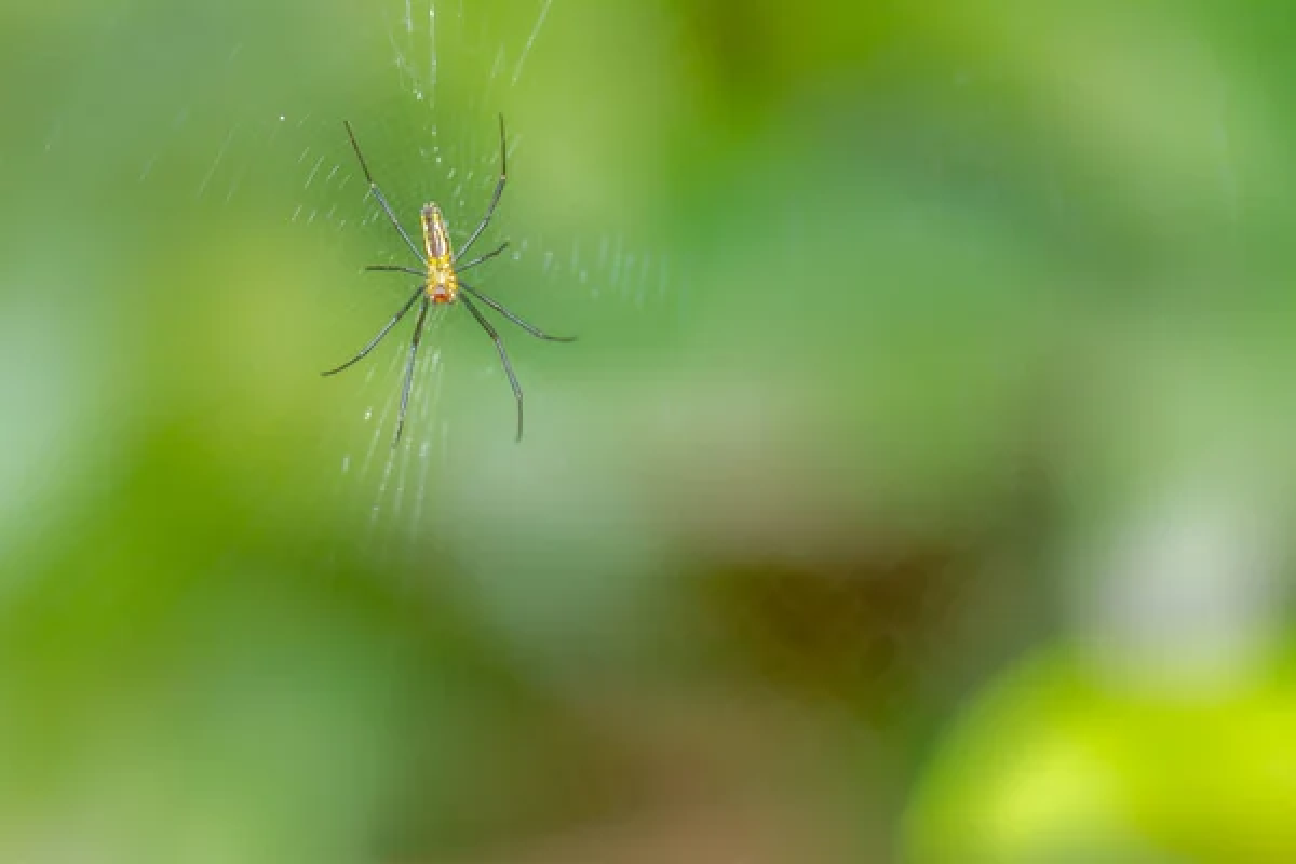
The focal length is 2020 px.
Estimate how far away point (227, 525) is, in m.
0.397
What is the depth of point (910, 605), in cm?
45.7
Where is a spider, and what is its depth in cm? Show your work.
Location: (443, 284)
Opposite edges: (348, 124), (517, 439)
Span in pixels = sqrt((517 - 348)^2 + (439 - 124)^2) = 357 px
Actual span ≈ 7.7 cm
Depth = focal length * actual span / span in pixels = 2020 * 7.7 / 357 = 43.6 cm
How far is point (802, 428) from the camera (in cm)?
41.9
